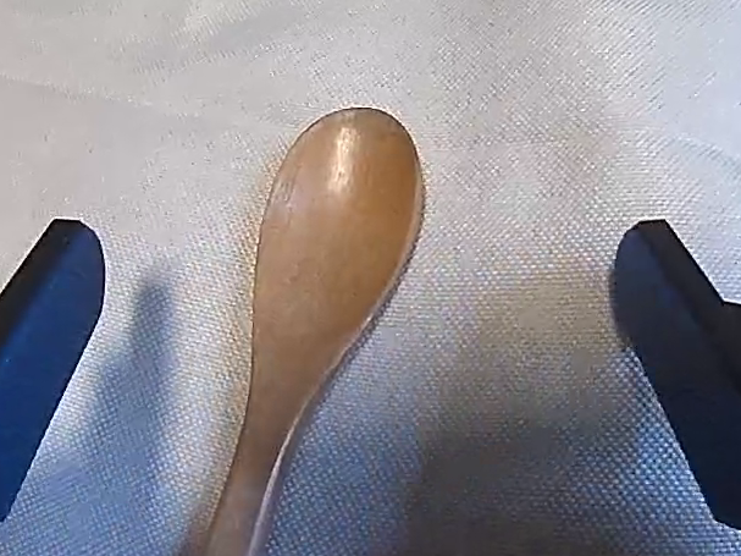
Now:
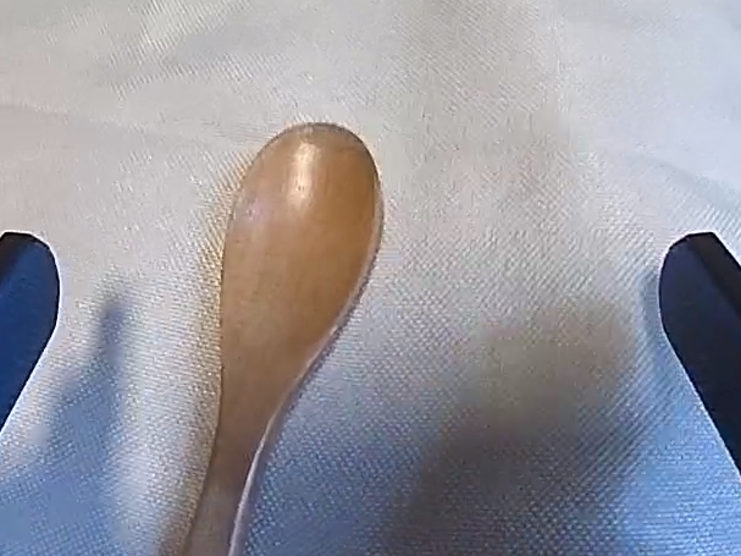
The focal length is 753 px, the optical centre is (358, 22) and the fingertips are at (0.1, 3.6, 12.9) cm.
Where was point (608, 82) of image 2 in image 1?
[659, 69]
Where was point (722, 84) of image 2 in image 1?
out of view
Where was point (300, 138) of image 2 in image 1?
[342, 123]
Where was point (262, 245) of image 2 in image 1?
[301, 232]
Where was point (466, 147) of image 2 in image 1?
[512, 133]
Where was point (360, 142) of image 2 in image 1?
[402, 128]
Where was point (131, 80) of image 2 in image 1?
[173, 64]
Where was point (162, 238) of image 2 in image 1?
[200, 224]
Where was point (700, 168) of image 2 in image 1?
out of view
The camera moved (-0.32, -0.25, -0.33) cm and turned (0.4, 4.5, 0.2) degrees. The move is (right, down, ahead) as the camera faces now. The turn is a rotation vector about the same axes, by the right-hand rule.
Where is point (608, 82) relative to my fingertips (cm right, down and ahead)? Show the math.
In image 1: (659, 69)
Lens distortion: too large to triangulate
Depth by eye ≈ 15.9 cm
Right of the camera ≈ 5.5 cm
Down from the camera ≈ 1.3 cm
Offset = (right, down, depth) - fingertips = (5.5, 1.3, 15.9) - (0.1, 3.6, 12.9) = (5.4, -2.3, 3.0) cm
Would the fingertips close on that exact spot? no
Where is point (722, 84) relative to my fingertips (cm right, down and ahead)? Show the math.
In image 1: out of view, so can't triangulate
Depth by eye ≈ 15.8 cm
Right of the camera ≈ 8.4 cm
Down from the camera ≈ 1.4 cm
Offset = (right, down, depth) - fingertips = (8.4, 1.4, 15.8) - (0.1, 3.6, 12.9) = (8.3, -2.2, 2.9) cm
Would the fingertips close on that exact spot? no
